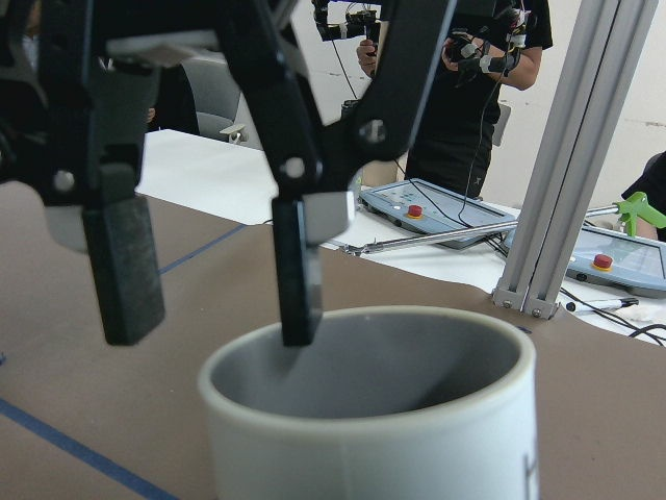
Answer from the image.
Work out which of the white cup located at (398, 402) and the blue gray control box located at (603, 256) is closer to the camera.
the white cup
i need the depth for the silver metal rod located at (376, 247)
88.7 cm
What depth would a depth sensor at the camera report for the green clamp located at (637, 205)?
101.8 cm
